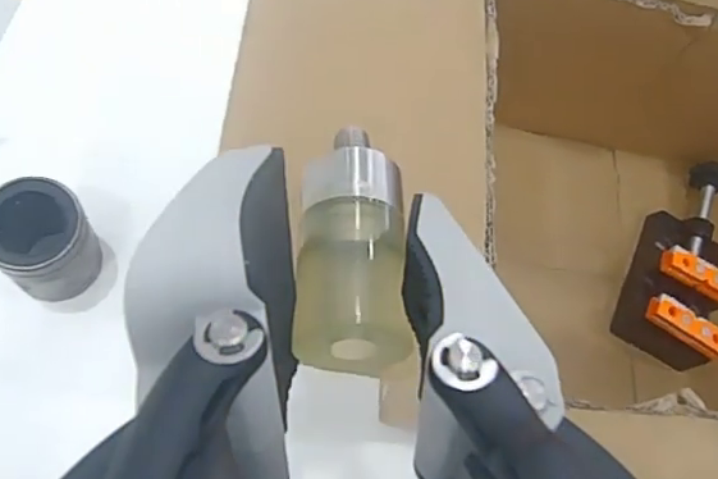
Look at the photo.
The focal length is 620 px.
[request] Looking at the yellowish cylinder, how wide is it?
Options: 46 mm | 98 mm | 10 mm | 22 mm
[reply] 22 mm
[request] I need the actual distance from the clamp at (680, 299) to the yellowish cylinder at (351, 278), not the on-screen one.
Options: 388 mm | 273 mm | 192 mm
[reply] 388 mm
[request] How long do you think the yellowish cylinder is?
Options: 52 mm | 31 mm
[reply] 52 mm
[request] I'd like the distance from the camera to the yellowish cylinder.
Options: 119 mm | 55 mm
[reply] 119 mm
